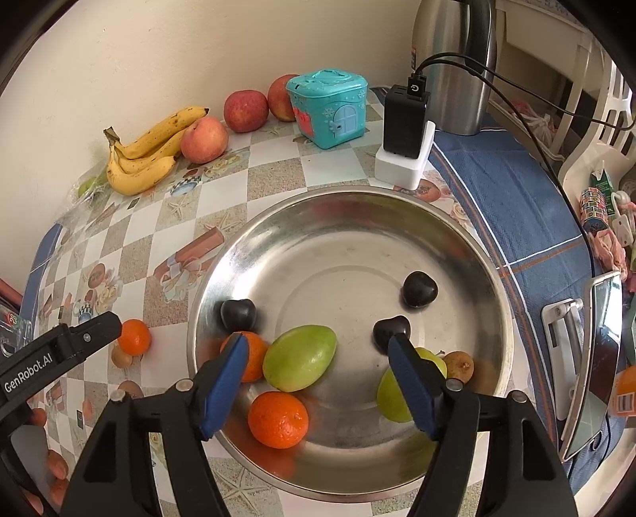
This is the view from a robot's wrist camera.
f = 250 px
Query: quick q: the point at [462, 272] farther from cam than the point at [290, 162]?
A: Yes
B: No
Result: B: No
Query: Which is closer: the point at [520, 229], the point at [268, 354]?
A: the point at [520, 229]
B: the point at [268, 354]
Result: B: the point at [268, 354]
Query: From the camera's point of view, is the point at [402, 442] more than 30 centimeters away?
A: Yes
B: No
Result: B: No
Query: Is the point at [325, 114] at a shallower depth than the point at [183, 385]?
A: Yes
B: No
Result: B: No
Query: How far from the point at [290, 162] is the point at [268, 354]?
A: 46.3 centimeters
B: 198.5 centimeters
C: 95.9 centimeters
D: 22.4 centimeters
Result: D: 22.4 centimeters
